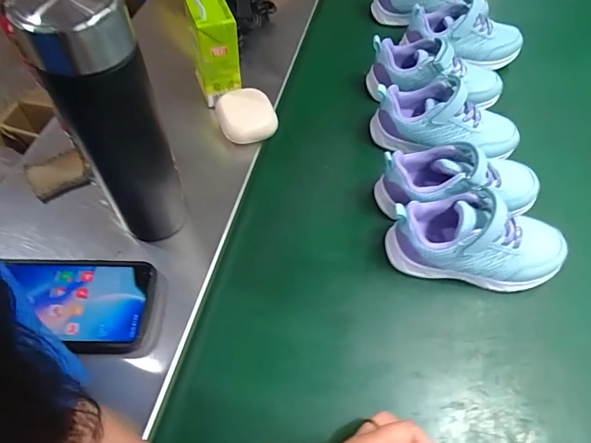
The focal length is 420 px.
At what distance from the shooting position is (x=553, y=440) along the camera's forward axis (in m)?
0.352

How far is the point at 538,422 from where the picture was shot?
0.359m

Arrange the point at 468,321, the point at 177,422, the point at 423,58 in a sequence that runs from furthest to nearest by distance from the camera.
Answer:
the point at 423,58
the point at 468,321
the point at 177,422

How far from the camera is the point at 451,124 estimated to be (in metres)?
0.473

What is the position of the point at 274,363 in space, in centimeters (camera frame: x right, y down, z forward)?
(-1.8, 12.7, 38.0)

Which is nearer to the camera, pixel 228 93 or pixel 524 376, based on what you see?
pixel 524 376

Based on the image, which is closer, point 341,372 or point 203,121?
point 341,372

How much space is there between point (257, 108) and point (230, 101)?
34mm

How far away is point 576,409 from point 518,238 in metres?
0.158

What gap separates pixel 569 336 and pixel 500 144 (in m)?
0.217

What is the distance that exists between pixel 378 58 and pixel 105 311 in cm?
42.6

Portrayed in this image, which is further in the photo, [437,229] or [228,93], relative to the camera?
[228,93]

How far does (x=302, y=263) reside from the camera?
17.16 inches

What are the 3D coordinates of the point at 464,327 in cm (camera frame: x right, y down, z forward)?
(16.1, 10.1, 40.3)

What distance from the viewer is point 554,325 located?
414mm

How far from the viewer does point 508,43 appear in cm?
58.6

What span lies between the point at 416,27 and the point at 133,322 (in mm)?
499

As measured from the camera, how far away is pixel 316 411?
360mm

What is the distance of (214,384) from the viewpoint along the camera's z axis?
371 mm

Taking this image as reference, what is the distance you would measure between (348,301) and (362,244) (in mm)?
66

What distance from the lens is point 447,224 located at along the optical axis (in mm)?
428

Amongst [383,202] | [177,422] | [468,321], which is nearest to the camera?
[177,422]

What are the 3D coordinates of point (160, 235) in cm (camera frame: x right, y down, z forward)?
(-13.0, 1.3, 41.3)
